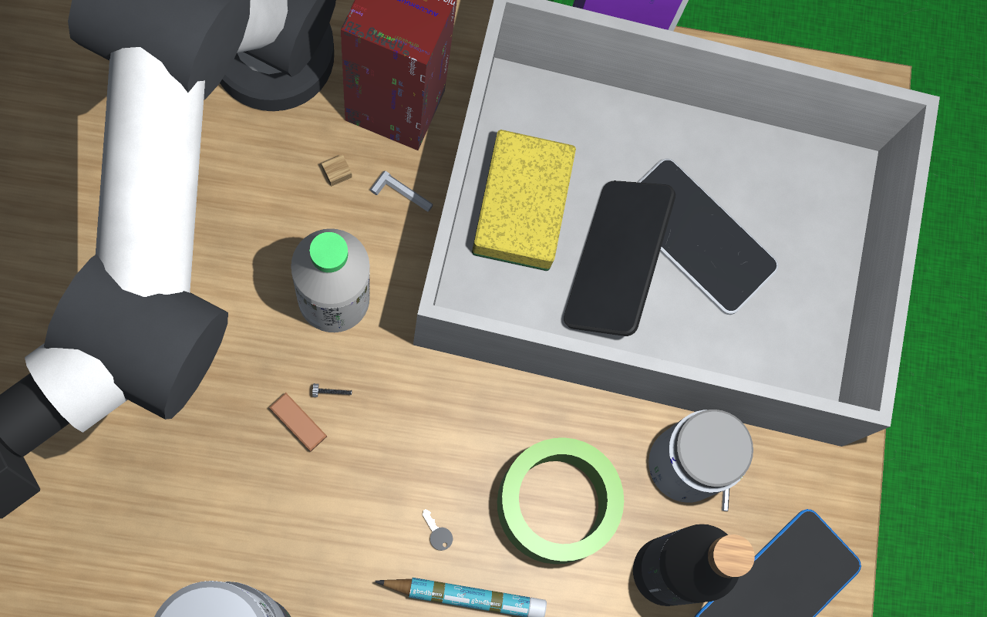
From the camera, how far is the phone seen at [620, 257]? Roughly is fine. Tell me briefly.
Estimated at 1.2m.
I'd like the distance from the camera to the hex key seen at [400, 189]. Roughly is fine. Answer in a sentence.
It's about 1.3m away.
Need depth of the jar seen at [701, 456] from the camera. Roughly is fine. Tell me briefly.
Roughly 1.1m.
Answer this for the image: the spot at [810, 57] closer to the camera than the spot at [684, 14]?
yes
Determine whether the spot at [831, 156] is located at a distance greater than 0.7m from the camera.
yes
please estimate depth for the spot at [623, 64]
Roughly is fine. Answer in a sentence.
The camera is 1.3m from the spot at [623, 64].
